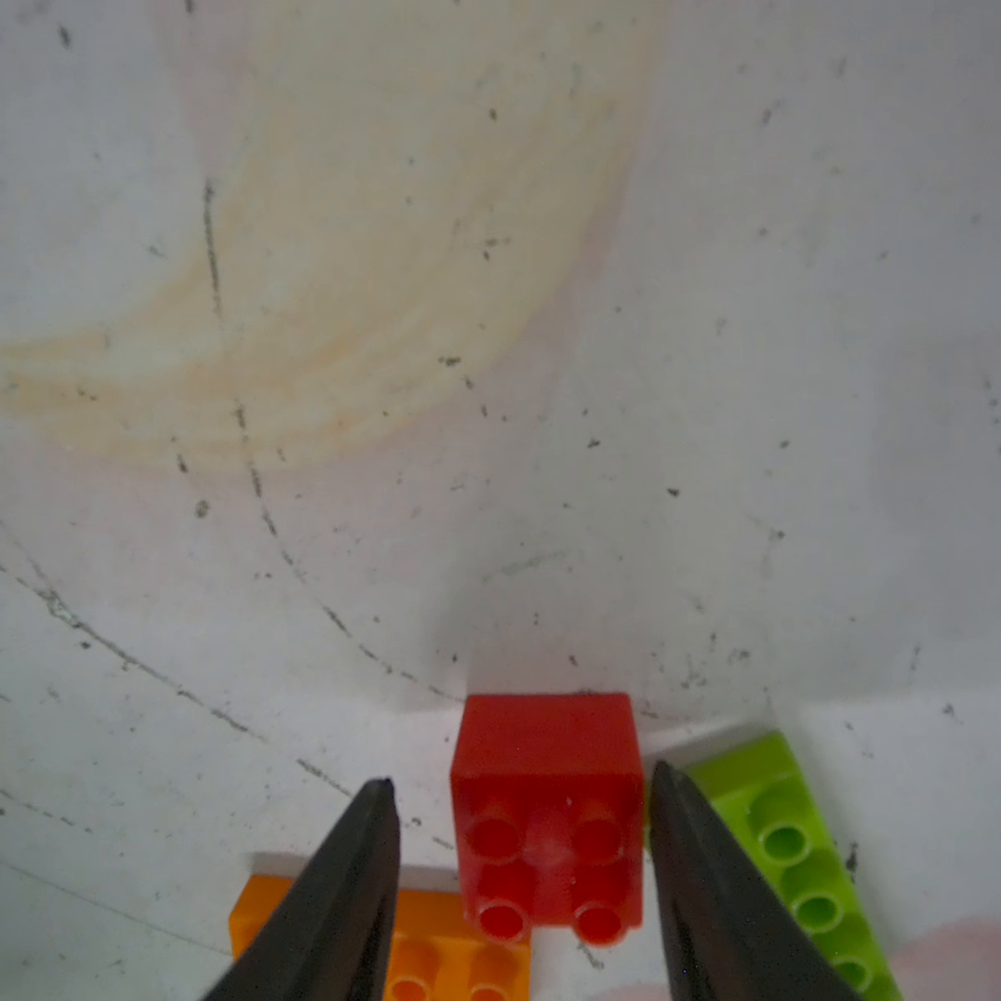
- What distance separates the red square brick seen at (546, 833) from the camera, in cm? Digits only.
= 9.0
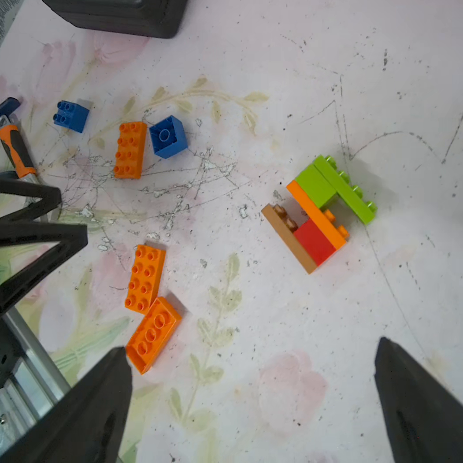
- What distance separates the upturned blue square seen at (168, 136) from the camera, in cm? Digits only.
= 32.8
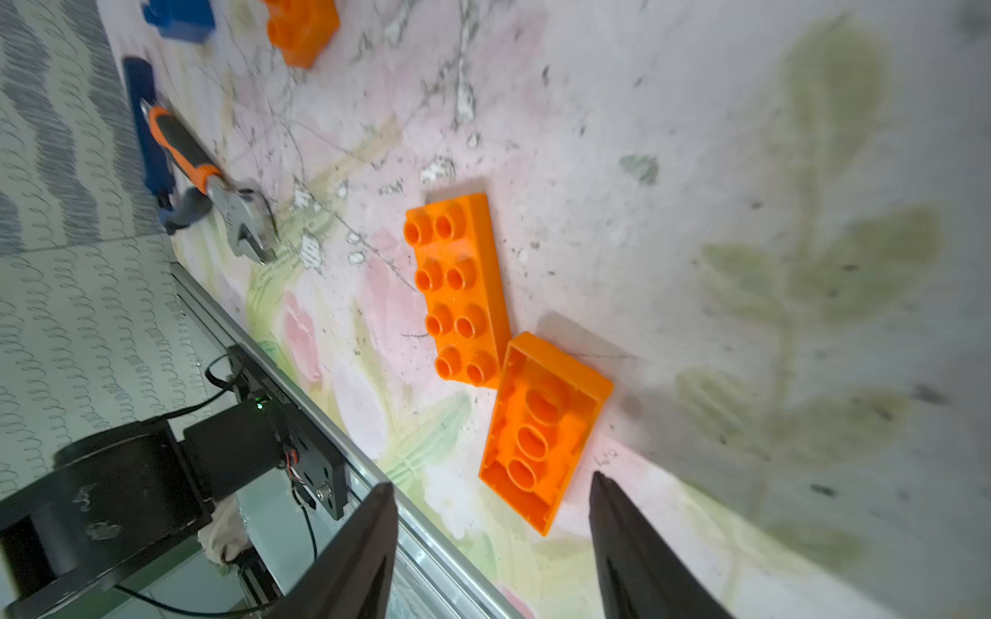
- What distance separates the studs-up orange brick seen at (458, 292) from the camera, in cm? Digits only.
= 12.0
